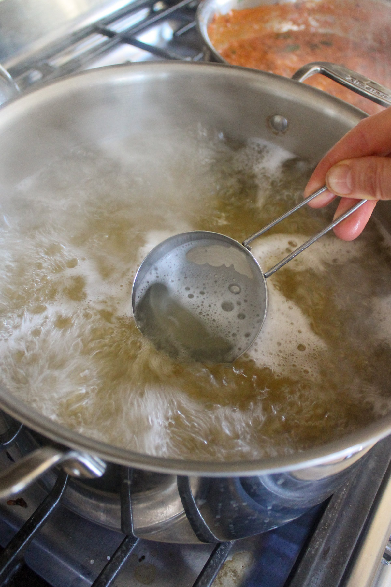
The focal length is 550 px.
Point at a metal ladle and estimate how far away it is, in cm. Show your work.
Pixel: (207, 293)
Edge pixels: (142, 331), (364, 199)
Size in the image = sqrt((364 - 142)**2 + (331 - 199)**2) = 258 px
Physical size ~ 13.5 cm
Distance = focal length * physical size / size in the image = 550 * 13.5 / 258 = 28.8 cm
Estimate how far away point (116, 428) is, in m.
0.25
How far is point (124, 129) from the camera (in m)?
0.34
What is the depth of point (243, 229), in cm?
33.0
